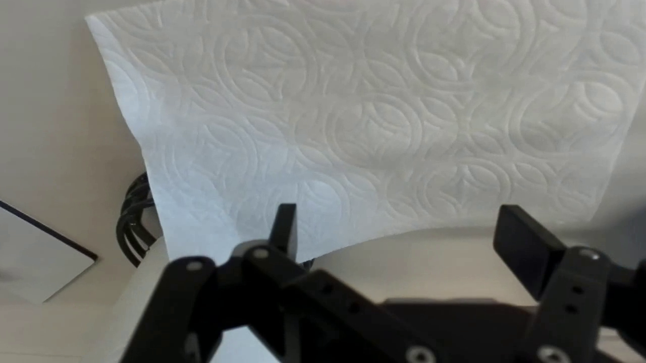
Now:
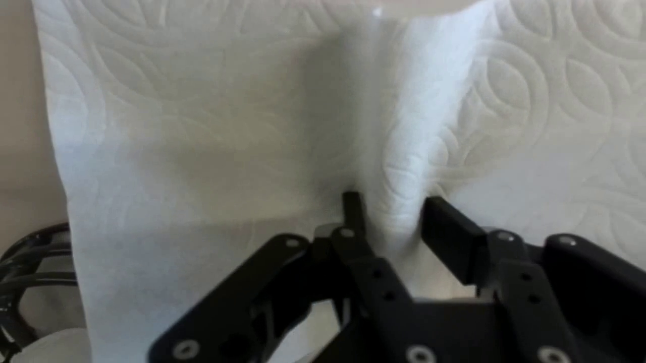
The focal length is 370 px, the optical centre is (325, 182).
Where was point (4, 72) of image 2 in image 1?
[88, 72]
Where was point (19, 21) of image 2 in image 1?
[87, 38]
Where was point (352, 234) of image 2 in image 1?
on the gripper
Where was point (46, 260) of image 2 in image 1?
[144, 191]
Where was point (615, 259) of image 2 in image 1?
on the gripper
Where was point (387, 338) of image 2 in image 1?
on the gripper
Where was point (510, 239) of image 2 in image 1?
on the gripper
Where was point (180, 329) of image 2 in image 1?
on the gripper
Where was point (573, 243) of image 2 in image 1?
on the gripper
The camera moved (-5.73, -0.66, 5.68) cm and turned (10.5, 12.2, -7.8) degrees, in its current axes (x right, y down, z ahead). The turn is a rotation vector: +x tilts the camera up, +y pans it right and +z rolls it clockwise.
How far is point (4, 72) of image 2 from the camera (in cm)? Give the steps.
Match in image 1: (88, 72)
Lens distortion: small
With the camera's turn undone = (88, 72) rotated by (-10.5, -12.2, 7.8) degrees = (-10, 90)
Disparity in y = 90 − 72 = 18 px
Pixels from centre = 90 − 182 = -92 px
Depth = (focal length × move down − pixels from centre × move ahead) / disparity = (370 × (-0.66) − (-92) × 5.68) / 18 = (-244.2 − (-522.56)) / 18 = 278.36 / 18 = 15.5 cm
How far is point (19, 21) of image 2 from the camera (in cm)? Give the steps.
Match in image 1: (87, 38)
Lens distortion: small
With the camera's turn undone = (87, 38) rotated by (-10.5, -12.2, 7.8) degrees = (0, 55)
Disparity in y = 55 − 21 = 34 px
Pixels from centre = 55 − 182 = -127 px
Depth = (focal length × move down − pixels from centre × move ahead) / disparity = (370 × (-0.66) − (-127) × 5.68) / 34 = (-244.2 − (-721.36)) / 34 = 477.16 / 34 = 14.0 cm
